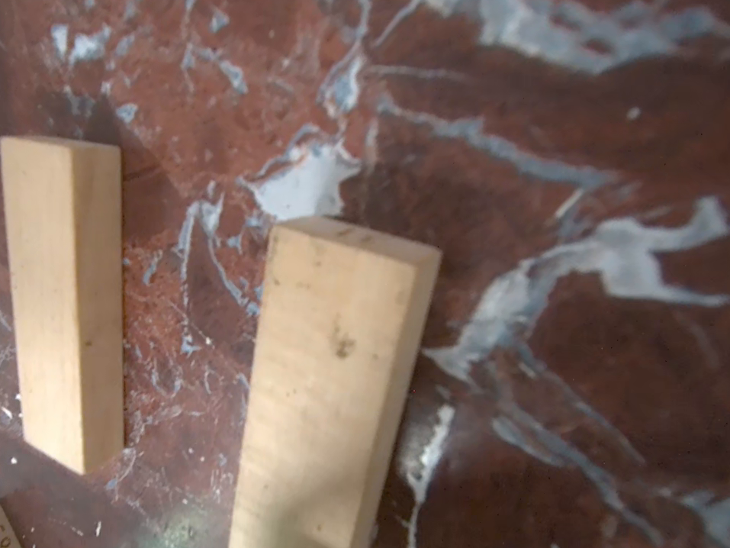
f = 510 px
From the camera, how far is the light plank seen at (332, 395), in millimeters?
84 mm

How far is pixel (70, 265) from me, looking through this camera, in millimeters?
104 mm

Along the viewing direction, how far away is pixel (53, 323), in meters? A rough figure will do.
0.11 m

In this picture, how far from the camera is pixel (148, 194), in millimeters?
110 mm

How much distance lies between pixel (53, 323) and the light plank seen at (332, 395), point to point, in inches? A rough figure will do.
3 in

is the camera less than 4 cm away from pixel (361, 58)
No

